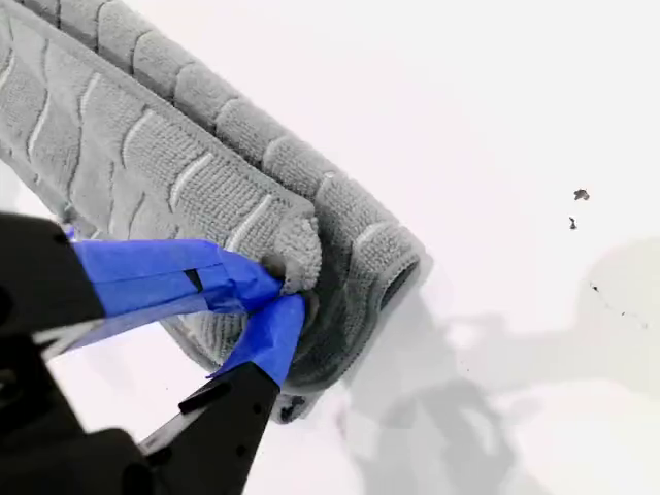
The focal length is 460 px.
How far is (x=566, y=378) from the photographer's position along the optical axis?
0.144 m

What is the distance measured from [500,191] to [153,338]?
186mm

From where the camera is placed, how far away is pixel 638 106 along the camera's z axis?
125 mm

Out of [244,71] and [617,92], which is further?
[244,71]

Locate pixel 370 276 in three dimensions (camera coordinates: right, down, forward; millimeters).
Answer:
(12, 10, 152)

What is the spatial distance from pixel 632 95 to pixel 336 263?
3.84 inches

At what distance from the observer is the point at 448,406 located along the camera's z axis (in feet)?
0.540

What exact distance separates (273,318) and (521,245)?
79mm

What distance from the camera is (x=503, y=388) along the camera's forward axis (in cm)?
15.4

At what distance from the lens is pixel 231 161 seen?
0.156 metres

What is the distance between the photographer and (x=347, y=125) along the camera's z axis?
16.4 cm

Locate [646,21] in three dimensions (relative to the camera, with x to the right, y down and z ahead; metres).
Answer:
(0.081, -0.059, 0.121)

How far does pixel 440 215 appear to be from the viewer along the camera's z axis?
154mm

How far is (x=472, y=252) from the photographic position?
151mm

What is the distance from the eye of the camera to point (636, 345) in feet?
0.439

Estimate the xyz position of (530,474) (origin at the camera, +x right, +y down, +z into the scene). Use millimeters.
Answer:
(65, 75, 155)

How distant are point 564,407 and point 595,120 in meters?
0.087
